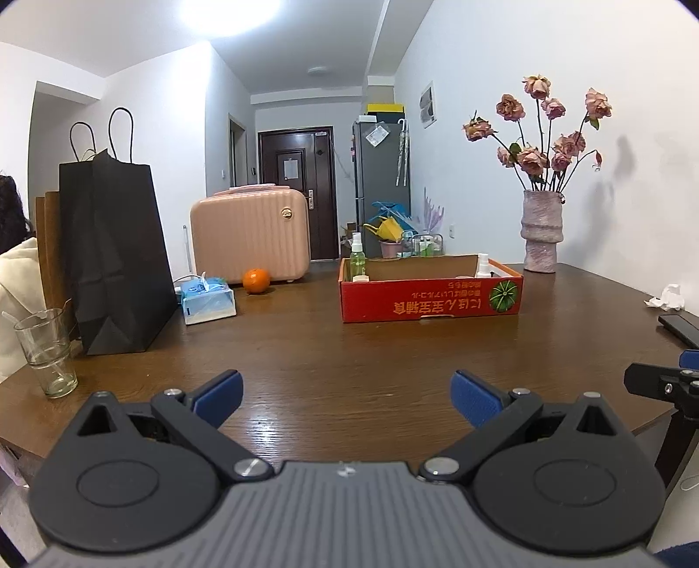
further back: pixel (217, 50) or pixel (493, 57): pixel (217, 50)
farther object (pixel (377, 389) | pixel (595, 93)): pixel (595, 93)
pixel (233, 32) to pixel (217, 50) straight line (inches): 16.1
